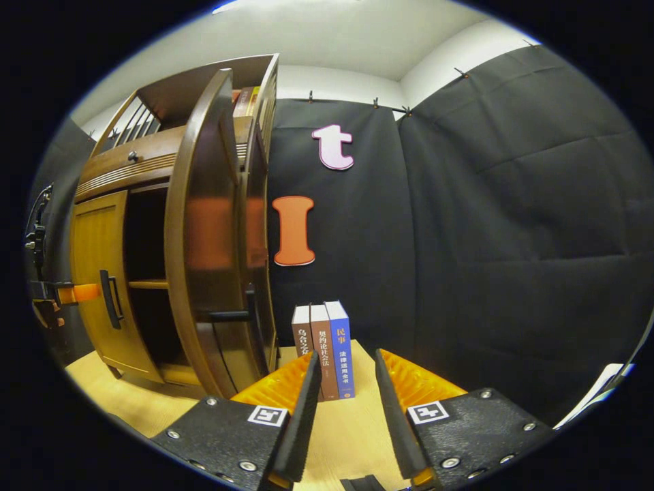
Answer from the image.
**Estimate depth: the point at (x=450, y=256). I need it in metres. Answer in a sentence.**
The distance between the lens and the point at (x=450, y=256) is 0.744 m.

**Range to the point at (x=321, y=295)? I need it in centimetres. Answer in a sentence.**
The z-distance from the camera to the point at (x=321, y=295) is 89.1 cm.

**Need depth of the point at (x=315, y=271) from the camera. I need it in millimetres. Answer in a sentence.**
Relative to the camera, the point at (x=315, y=271) sits at a depth of 894 mm.

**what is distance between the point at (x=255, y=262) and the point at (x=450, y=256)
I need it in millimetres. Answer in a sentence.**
A string stretched from the point at (x=255, y=262) to the point at (x=450, y=256) would measure 696 mm.

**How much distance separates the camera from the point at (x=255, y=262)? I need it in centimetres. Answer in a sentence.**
The distance between the lens and the point at (x=255, y=262) is 46.7 cm.

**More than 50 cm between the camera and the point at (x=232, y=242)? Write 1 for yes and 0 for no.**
0

